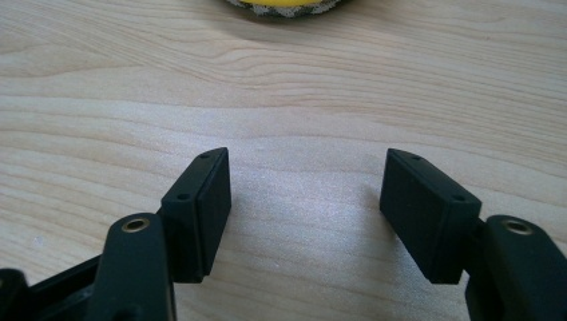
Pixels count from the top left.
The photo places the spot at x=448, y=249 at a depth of 69 mm.
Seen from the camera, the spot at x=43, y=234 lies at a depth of 104 mm.
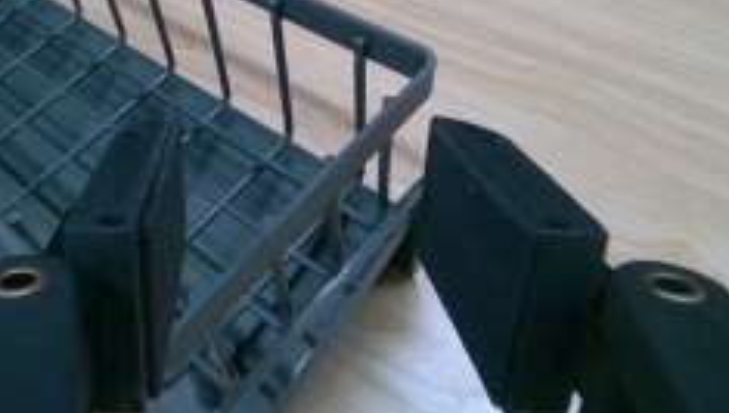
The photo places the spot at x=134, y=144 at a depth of 91 mm.
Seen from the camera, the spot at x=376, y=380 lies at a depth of 215 mm.
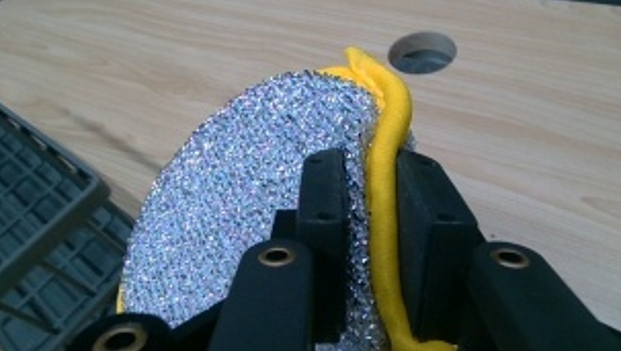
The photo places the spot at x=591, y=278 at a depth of 202 mm.
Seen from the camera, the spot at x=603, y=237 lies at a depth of 212 mm.
